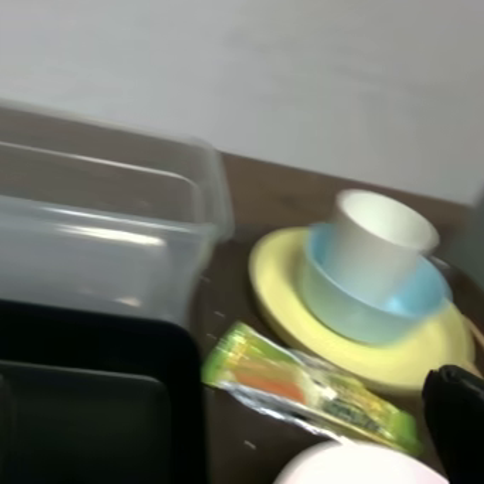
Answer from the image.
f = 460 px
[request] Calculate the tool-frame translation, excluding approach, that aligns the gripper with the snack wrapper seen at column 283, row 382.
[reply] right 4.5 centimetres, then down 15.1 centimetres
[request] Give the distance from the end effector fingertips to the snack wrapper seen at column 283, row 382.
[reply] 22.3 centimetres
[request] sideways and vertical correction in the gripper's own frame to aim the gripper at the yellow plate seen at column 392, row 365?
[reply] right 13.3 centimetres, then down 17.0 centimetres
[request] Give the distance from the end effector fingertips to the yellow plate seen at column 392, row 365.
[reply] 29.0 centimetres
